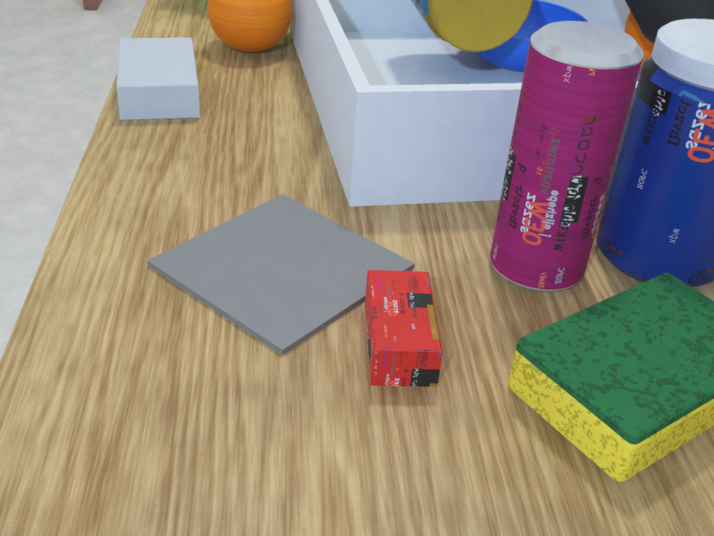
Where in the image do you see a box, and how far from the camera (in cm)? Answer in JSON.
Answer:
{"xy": [157, 79], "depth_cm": 59.0}

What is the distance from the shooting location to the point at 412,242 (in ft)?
1.605

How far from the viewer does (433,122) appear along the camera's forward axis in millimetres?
494

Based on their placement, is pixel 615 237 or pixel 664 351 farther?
pixel 615 237

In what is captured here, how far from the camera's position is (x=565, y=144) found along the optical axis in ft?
1.319

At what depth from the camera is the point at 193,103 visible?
0.595 metres

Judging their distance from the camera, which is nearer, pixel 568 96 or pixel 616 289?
pixel 568 96

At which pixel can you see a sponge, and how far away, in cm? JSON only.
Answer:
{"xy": [625, 374], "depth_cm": 36.2}

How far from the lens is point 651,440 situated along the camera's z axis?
0.343 metres

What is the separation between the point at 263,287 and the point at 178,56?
264 mm

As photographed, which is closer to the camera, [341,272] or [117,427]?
[117,427]

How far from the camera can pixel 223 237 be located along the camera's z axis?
474 mm

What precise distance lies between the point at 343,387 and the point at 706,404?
158 mm

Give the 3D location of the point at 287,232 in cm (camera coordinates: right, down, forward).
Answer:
(-4.0, -2.0, 48.2)

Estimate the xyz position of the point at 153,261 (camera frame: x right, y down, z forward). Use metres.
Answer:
(-0.109, -0.003, 0.451)

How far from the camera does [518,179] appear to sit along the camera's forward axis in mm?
427

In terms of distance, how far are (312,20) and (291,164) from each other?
13.3 cm

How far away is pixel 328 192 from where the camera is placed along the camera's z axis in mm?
529

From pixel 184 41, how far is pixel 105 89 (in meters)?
1.663
